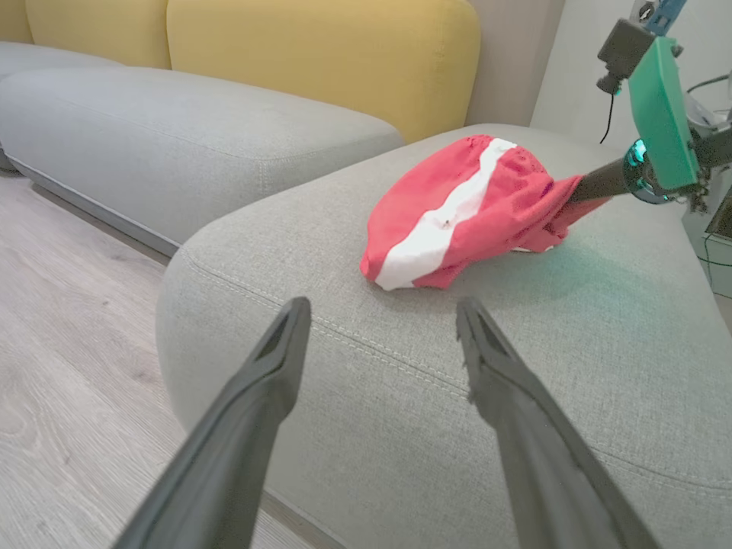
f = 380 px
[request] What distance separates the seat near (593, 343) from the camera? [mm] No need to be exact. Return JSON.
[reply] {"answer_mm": 274}
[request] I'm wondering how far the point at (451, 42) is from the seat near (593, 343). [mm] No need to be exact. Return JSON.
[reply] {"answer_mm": 948}
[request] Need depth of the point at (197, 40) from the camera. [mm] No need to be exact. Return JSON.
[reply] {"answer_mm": 1364}
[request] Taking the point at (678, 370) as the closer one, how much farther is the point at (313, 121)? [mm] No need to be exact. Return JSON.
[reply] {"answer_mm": 579}
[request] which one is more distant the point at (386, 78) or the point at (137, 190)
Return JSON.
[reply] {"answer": "point at (386, 78)"}
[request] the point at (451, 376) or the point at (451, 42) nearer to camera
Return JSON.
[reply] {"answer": "point at (451, 376)"}
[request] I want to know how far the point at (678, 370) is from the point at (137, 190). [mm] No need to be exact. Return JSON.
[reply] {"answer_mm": 956}
